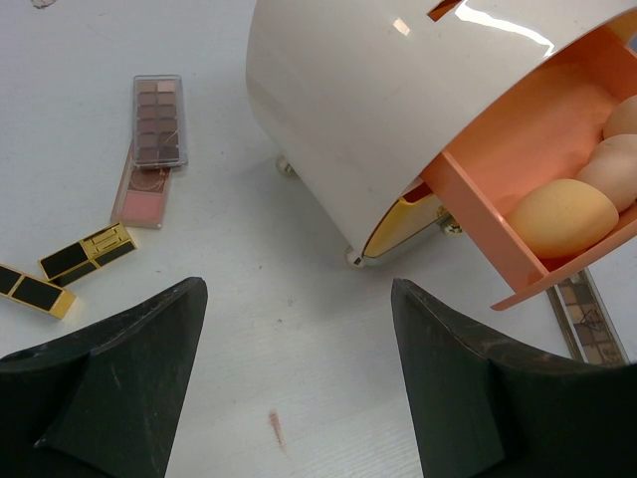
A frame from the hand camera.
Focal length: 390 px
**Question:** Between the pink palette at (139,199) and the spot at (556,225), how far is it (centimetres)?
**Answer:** approximately 35 cm

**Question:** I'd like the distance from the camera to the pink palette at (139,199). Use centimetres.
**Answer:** approximately 38 cm

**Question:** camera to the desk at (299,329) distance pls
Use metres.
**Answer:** approximately 0.36 m

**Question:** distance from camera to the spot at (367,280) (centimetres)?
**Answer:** approximately 39 cm

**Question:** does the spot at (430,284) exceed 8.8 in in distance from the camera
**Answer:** yes

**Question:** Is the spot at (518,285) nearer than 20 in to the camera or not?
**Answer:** yes

